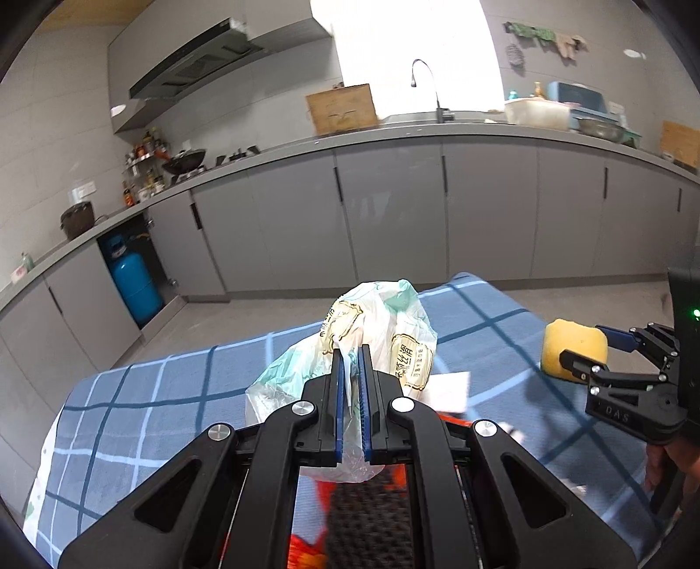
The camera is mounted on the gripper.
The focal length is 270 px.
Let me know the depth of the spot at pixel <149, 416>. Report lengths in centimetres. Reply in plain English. The camera is 28.3 cm from the spot at pixel <149, 416>.
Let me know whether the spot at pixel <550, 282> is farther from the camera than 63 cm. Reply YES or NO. YES
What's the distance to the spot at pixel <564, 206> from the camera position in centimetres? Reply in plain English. 85.2 cm.
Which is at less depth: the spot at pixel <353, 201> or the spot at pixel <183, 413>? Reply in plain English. It's the spot at pixel <183, 413>.
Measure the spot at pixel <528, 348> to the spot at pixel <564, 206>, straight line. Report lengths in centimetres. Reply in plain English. Somewhere around 100.3 cm.
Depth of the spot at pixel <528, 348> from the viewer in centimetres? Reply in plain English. Roughly 28.8 cm.
